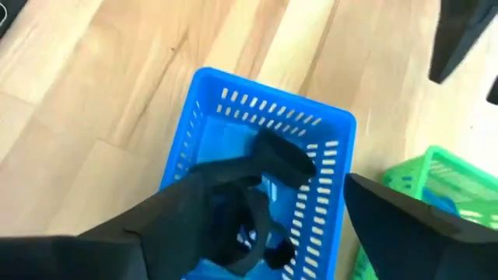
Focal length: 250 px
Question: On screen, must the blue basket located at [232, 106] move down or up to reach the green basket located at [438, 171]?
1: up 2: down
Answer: 2

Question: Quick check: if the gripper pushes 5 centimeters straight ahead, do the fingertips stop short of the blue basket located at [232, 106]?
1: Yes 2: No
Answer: 1

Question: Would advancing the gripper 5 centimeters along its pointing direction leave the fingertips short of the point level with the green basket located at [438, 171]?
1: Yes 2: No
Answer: 1

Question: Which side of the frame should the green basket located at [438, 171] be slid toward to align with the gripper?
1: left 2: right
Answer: 1

